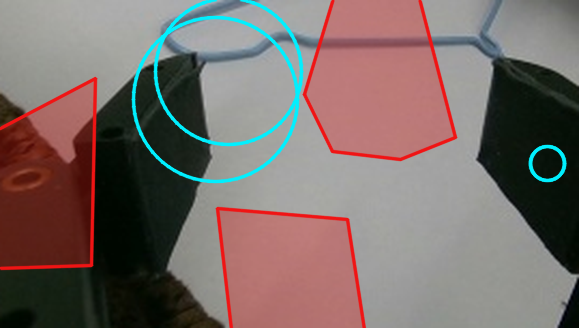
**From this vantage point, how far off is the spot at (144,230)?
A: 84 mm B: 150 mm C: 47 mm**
A

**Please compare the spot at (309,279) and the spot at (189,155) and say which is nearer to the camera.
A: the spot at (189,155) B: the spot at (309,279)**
A

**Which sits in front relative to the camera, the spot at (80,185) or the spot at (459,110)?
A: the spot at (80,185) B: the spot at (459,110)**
A

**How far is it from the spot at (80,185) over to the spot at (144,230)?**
13 mm

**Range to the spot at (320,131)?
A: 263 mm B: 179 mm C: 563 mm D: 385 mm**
A

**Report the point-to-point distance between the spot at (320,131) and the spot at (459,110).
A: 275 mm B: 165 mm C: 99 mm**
C

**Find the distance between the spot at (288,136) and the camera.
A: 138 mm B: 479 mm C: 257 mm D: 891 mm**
C

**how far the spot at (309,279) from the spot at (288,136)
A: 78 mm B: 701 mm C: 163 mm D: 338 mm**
A

